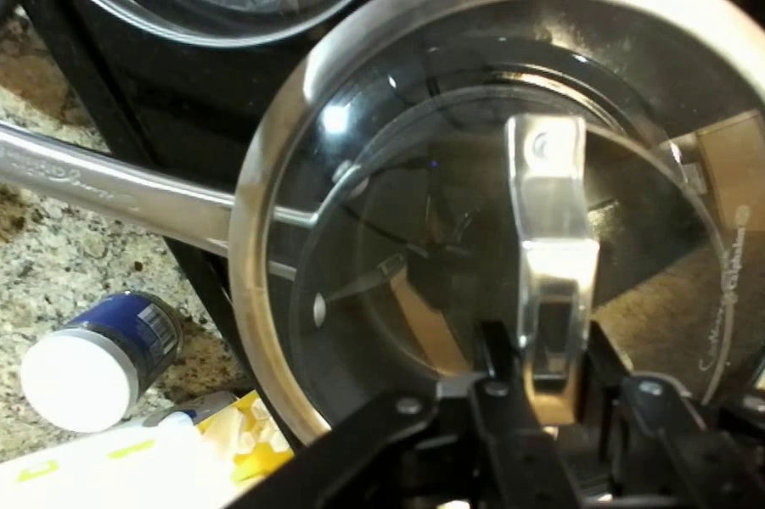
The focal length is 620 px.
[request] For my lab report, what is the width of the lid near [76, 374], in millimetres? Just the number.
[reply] 64
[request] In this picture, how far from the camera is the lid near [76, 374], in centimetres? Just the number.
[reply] 36.9
